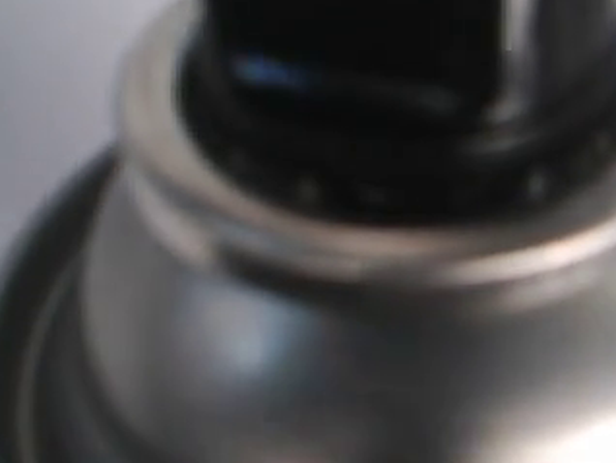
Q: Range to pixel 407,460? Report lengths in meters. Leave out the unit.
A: 0.065
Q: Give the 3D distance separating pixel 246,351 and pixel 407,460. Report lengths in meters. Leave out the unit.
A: 0.014
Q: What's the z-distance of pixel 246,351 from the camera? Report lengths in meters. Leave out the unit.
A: 0.068
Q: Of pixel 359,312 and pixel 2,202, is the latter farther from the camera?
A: yes
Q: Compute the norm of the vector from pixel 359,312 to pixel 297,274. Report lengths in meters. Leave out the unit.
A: 0.005
